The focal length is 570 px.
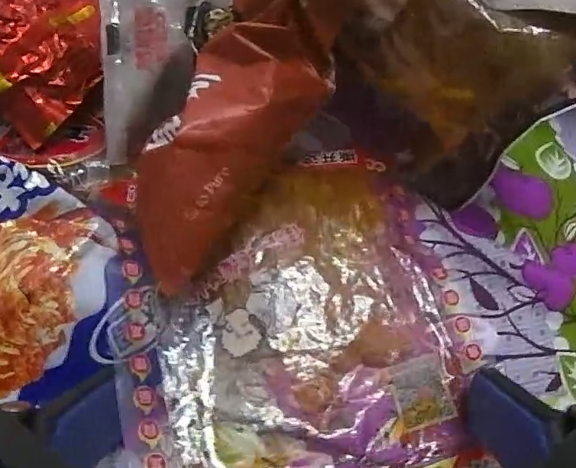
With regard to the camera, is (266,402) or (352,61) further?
(352,61)

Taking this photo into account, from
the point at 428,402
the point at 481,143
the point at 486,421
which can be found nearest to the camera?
the point at 486,421

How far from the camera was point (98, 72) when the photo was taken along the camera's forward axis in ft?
0.607

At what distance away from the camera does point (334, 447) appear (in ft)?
0.457

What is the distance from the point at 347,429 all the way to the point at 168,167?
0.084 metres

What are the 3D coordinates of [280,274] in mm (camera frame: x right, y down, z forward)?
(-2, 11, 163)

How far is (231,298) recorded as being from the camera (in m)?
0.157

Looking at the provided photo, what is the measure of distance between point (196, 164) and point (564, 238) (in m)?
0.138

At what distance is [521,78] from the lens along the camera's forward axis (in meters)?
0.154

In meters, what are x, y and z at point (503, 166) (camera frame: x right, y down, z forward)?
(0.083, -0.026, 0.208)

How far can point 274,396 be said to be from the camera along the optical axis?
0.475 feet

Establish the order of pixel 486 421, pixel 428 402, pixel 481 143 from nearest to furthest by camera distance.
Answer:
pixel 486 421 < pixel 428 402 < pixel 481 143

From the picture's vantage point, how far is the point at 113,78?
0.545ft

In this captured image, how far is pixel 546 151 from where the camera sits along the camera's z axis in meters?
0.218

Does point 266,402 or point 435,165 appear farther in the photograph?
point 435,165

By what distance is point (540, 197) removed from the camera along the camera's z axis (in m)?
0.204

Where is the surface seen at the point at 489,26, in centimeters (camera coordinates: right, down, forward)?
(5.7, -6.0, 14.9)

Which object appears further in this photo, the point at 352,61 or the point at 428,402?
the point at 352,61

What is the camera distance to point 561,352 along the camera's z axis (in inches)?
6.37

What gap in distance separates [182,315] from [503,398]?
0.282ft

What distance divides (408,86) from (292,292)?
72 millimetres

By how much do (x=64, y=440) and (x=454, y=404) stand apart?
0.338ft

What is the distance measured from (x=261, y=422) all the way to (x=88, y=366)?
0.159 feet
